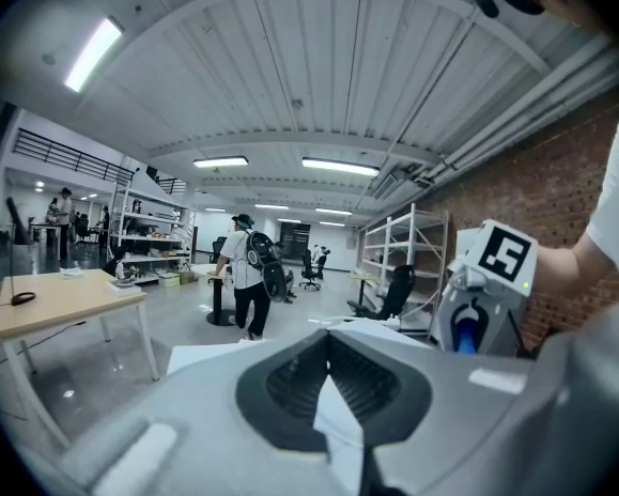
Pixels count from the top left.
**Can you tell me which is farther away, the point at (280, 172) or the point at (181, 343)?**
the point at (280, 172)

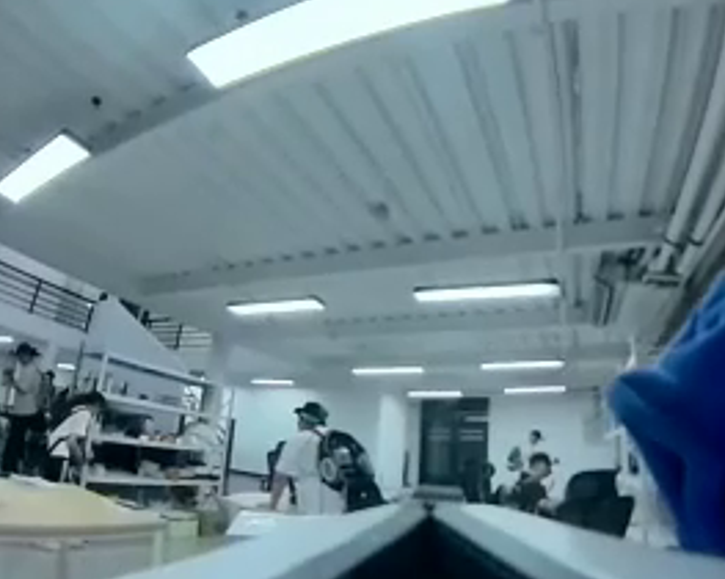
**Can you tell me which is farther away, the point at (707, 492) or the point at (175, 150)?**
the point at (175, 150)

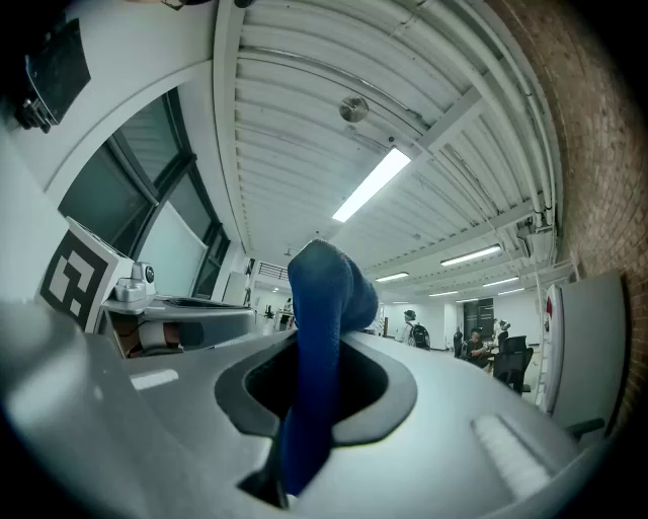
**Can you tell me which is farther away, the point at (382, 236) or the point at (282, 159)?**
the point at (382, 236)

